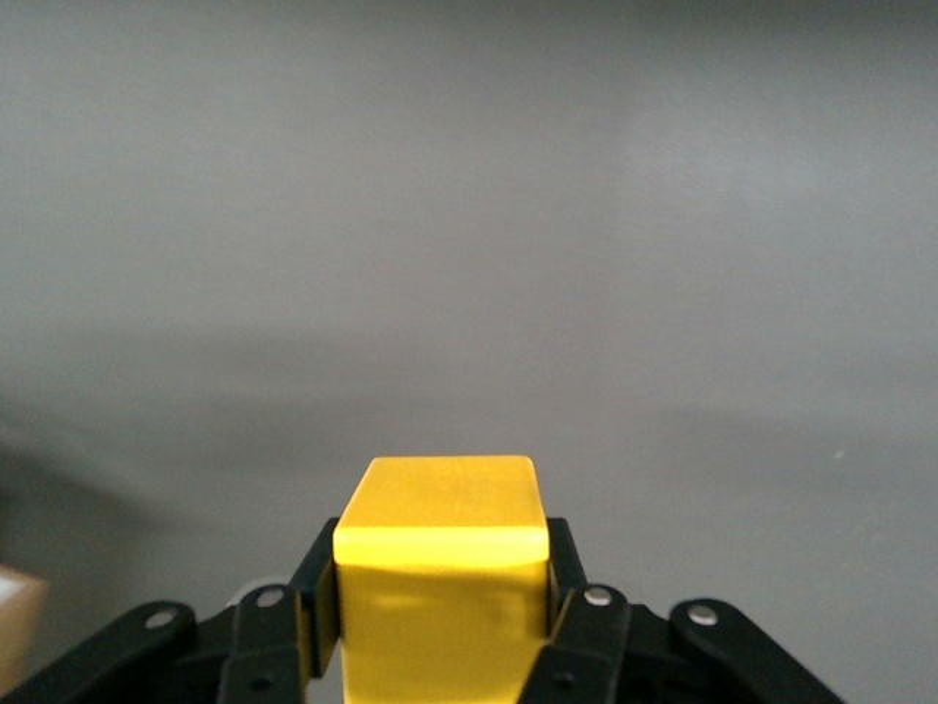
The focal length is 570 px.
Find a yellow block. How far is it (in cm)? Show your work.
Location: (441, 546)
Opposite edges: (339, 581), (546, 578)
Size in the image = sqrt((546 - 339)**2 + (581 - 578)**2) = 207 px
Real size ~ 4.7 cm
Depth = focal length * real size / size in the image = 570 * 4.7 / 207 = 12.9 cm
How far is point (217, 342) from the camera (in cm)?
44.9
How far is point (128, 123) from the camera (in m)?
0.408
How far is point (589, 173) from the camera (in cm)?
40.9
